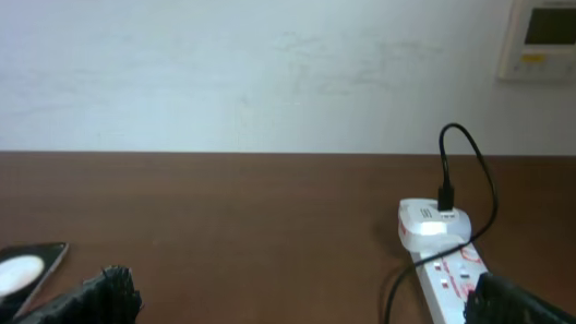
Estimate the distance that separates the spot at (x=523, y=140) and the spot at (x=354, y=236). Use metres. 0.406 metres.
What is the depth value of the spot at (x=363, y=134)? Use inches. 24.4 inches.
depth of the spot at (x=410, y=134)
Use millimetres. 614 millimetres.
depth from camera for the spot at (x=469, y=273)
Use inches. 13.0 inches.
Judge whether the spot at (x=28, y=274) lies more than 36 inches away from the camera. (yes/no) No.
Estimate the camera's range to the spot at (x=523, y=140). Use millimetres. 607 millimetres.
